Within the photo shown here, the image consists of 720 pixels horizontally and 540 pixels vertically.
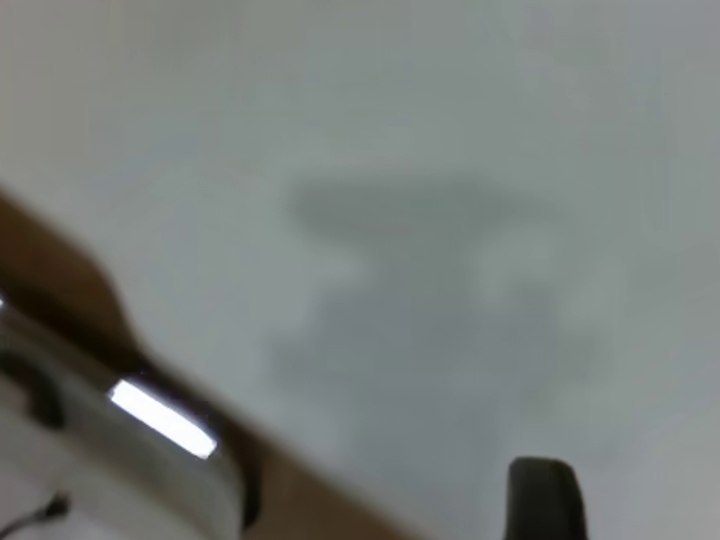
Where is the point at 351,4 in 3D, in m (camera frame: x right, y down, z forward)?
(-0.004, -0.133, 0.511)

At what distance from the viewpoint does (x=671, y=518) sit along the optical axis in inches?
20.95

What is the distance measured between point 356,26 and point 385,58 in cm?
2.1

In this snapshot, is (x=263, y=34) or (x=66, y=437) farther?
(x=263, y=34)

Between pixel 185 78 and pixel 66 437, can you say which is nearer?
pixel 66 437

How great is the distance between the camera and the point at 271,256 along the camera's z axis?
514mm

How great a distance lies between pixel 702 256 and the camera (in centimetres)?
52.7

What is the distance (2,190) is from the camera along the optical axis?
1.659 feet

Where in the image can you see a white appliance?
[22, 508]

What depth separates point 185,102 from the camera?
509 mm

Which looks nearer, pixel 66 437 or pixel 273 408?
pixel 66 437

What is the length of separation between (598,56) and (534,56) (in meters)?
0.033

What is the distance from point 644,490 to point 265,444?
0.196m

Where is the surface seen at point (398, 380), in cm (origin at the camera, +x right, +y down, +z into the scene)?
(2.0, 5.6, 52.1)

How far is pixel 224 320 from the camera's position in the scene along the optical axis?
0.514 m

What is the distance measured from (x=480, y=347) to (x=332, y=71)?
6.21 inches

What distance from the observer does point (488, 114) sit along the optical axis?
0.518 meters

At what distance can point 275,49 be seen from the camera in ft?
1.674
